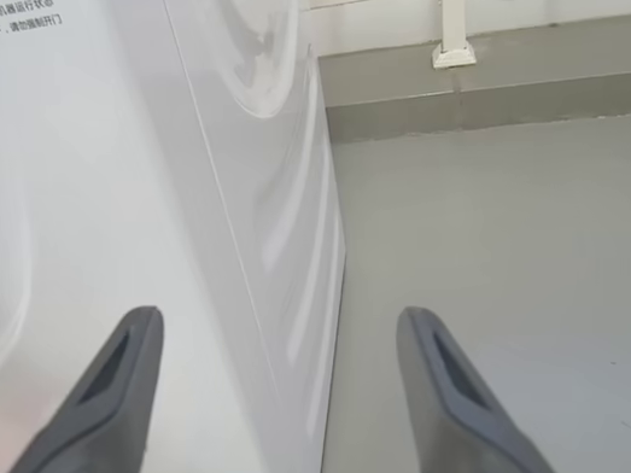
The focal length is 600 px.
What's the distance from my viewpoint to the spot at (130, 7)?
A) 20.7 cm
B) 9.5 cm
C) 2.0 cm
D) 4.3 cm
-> A)
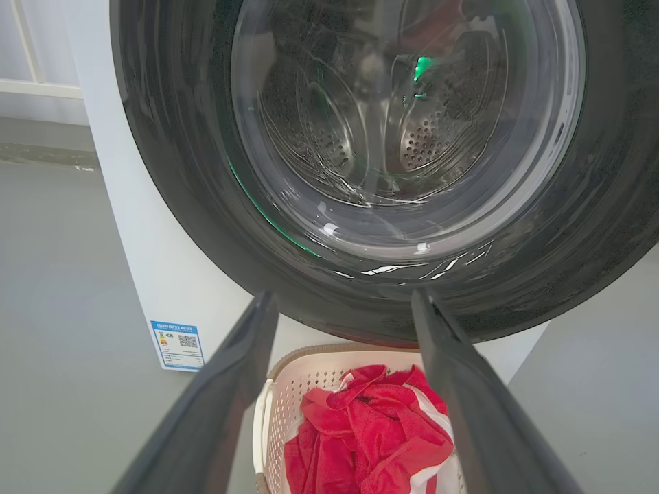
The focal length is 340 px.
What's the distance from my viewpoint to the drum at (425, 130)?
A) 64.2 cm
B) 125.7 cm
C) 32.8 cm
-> C)
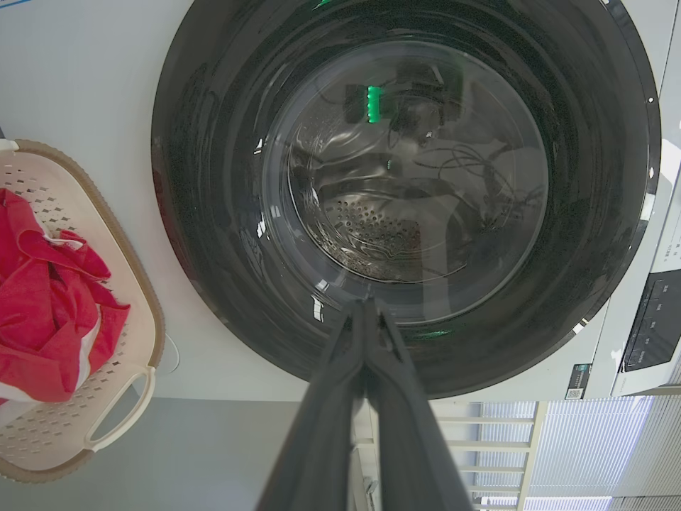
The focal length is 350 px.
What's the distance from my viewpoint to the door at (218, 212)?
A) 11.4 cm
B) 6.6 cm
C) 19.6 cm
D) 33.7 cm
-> D)
